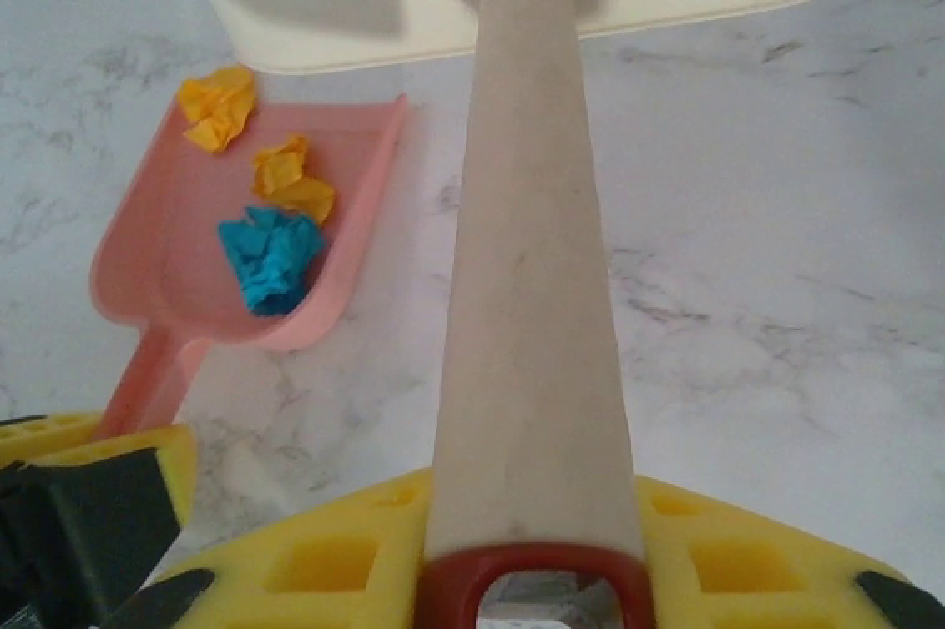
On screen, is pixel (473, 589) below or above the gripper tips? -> Below.
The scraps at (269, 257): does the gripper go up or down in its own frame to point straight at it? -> Down.
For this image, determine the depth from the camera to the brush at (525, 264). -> ~0.09m.
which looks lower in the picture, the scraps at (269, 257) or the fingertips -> The fingertips.
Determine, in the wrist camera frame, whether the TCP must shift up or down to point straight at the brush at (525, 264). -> Up.
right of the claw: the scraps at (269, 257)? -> No.
